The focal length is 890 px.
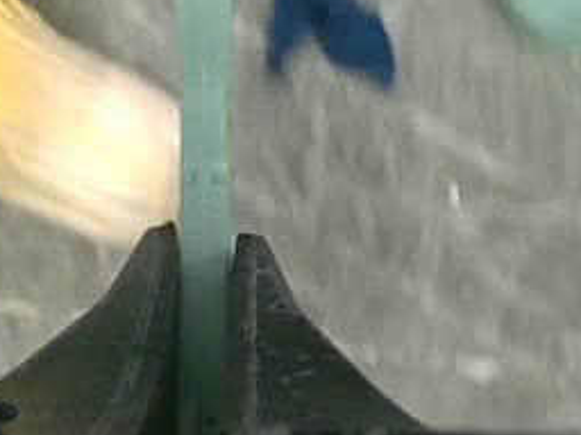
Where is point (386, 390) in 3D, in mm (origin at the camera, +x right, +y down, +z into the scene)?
(46, 83, 440)

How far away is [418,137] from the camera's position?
46.5 centimetres

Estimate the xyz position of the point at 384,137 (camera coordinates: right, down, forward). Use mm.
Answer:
(48, -42, 462)

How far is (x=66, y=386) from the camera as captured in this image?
8.2 cm

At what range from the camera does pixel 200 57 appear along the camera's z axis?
14.6cm

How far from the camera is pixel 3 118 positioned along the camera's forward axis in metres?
0.364

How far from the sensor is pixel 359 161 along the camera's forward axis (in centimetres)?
45.8

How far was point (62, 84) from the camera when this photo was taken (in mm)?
368

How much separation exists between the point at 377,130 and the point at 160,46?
121 mm

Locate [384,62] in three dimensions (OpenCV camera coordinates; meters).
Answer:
(0.049, -0.082, 0.466)

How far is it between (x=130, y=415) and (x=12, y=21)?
12.82 inches

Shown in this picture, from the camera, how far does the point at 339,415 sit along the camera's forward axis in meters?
0.078

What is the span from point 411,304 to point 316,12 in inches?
6.22

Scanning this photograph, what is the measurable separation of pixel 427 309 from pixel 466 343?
2.5 centimetres

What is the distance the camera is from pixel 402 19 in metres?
0.475

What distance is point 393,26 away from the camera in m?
0.474
